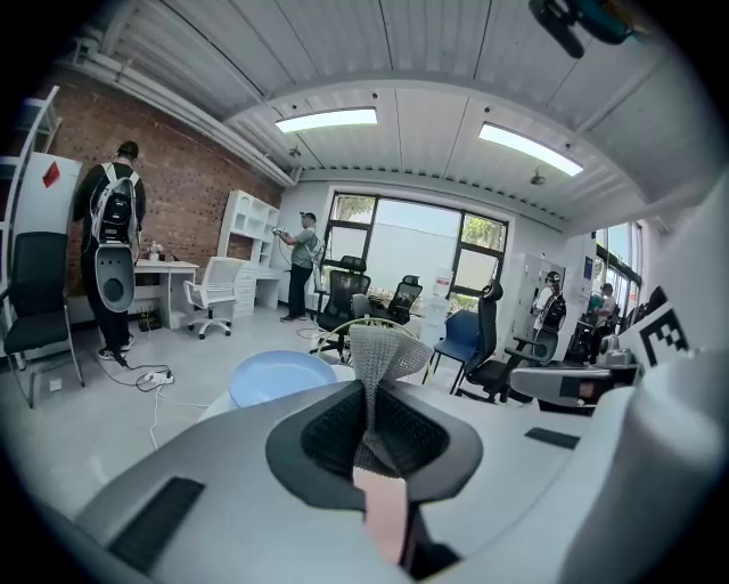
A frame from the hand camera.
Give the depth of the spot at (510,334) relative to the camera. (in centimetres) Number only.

213.9

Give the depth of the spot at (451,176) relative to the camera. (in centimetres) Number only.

234.5

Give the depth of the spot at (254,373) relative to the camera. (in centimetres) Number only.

36.9

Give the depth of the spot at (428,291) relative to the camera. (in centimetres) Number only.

301.1

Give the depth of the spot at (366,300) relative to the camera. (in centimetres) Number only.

156.9

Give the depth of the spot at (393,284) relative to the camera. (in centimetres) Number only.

314.2

